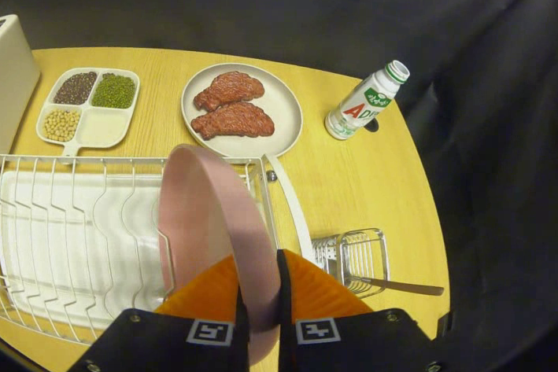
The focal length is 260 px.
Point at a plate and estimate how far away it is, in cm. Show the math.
Pixel: (278, 103)
Edges: (182, 110), (301, 110)
Span in pixels = 301 - 182 = 119 px
True span ~ 20.1 cm
Depth = focal length * true span / span in pixels = 260 * 20.1 / 119 = 43.9 cm
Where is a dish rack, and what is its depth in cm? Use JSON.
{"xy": [68, 252], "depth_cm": 22.2}
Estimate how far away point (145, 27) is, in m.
0.404
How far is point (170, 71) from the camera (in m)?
0.429
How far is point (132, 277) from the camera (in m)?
0.242
